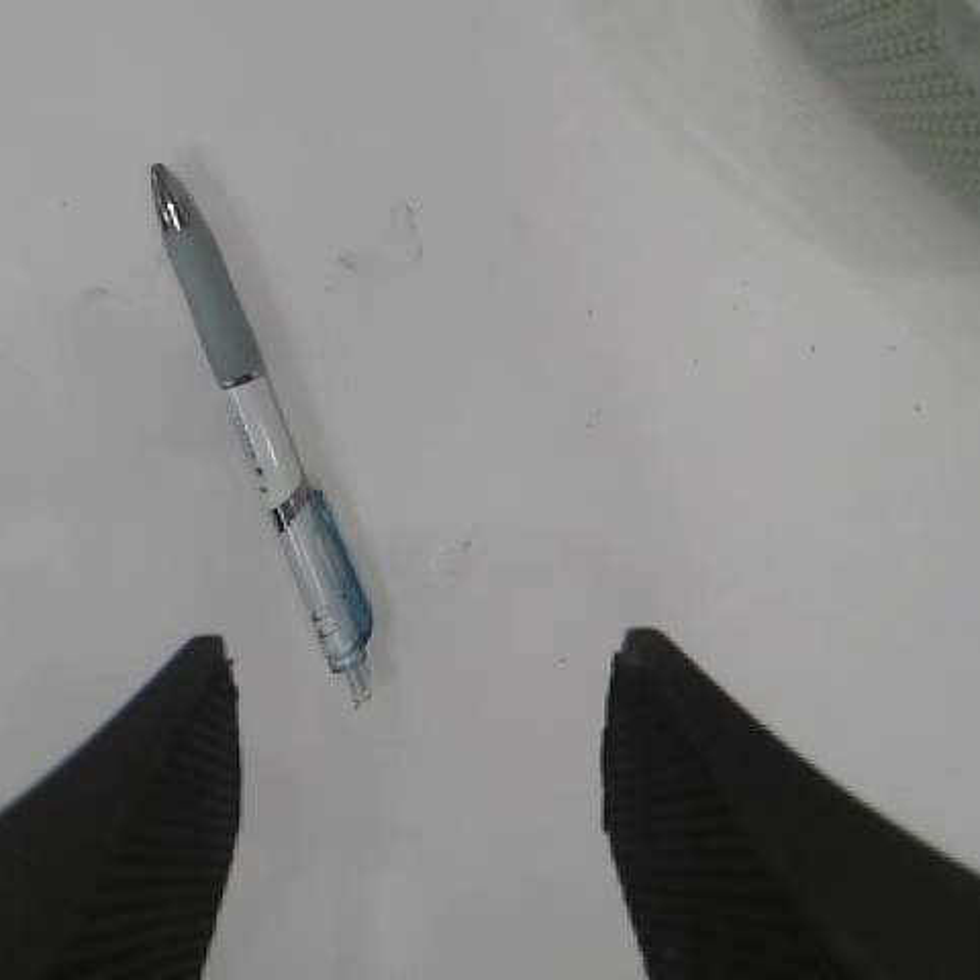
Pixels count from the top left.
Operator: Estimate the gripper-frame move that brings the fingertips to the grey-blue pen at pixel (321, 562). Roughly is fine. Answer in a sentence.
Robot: Go 2 centimeters to the left, 6 centimeters down and 13 centimeters forward.
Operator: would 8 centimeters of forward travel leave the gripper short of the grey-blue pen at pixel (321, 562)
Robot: Yes.
